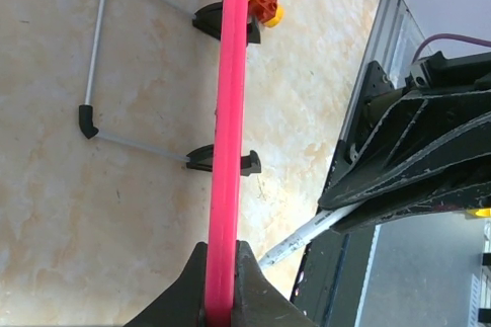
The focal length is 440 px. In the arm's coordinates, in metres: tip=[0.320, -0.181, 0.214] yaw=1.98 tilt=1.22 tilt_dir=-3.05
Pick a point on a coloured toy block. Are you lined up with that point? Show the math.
Coloured toy block: pixel (260, 5)
Going straight down, the gripper lands at: (36, 275)
Error right in the image ≈ 0.193 m
Error up in the image ≈ 0.286 m
Image right, in the arm's axes = (cos(yaw), sin(yaw)) = (cos(1.98), sin(1.98)) = (-0.398, 0.917)
Image up, in the arm's axes = (-sin(yaw), cos(yaw)) = (-0.917, -0.398)
Move = error right × image right + error up × image up = 0.193 × (-0.398, 0.917) + 0.286 × (-0.917, -0.398) = (-0.339, 0.063) m
New position = tip + move = (0.320, -0.181) + (-0.339, 0.063) = (-0.019, -0.118) m
Distance to move = √((-0.339)² + 0.063²) = 0.345 m
Lined up (within 0.02 m)? 0.345 ≥ 0.02, so no
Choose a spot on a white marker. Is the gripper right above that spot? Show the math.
White marker: pixel (326, 218)
Going straight down, the gripper lands at: (36, 275)
Error right in the image ≈ 0.098 m
Error up in the image ≈ 0.026 m
Image right, in the arm's axes = (cos(yaw), sin(yaw)) = (cos(1.98), sin(1.98)) = (-0.398, 0.917)
Image up, in the arm's axes = (-sin(yaw), cos(yaw)) = (-0.917, -0.398)
Move = error right × image right + error up × image up = 0.098 × (-0.398, 0.917) + 0.026 × (-0.917, -0.398) = (-0.063, 0.080) m
New position = tip + move = (0.320, -0.181) + (-0.063, 0.080) = (0.257, -0.101) m
Distance to move = √((-0.063)² + 0.080²) = 0.102 m
Lined up (within 0.02 m)? 0.102 ≥ 0.02, so no
